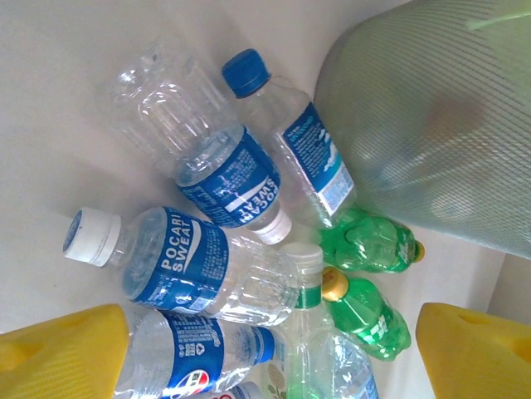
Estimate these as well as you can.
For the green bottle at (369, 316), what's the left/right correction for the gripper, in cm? right by 10.2
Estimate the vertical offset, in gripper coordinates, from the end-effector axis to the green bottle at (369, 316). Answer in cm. down by 17.6
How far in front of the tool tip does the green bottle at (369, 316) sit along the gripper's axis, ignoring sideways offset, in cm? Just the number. 17.6
